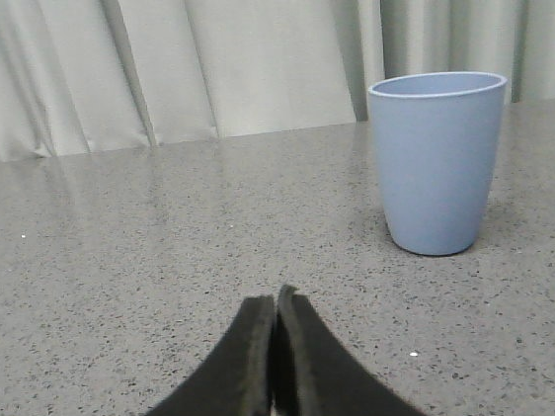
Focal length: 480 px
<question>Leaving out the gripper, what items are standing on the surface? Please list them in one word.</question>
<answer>Cup</answer>
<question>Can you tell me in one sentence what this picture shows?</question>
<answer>A light blue cup stands on a speckled grey surface in front of a pale curtain, with dark pointed gripper tips at the bottom edge.</answer>
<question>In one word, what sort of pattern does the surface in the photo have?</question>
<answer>Speckled</answer>
<question>What would a ruler say the blue cup at <436, 163> is, lengthwise? Report lengths in m. Just the number.</question>
<answer>0.121</answer>
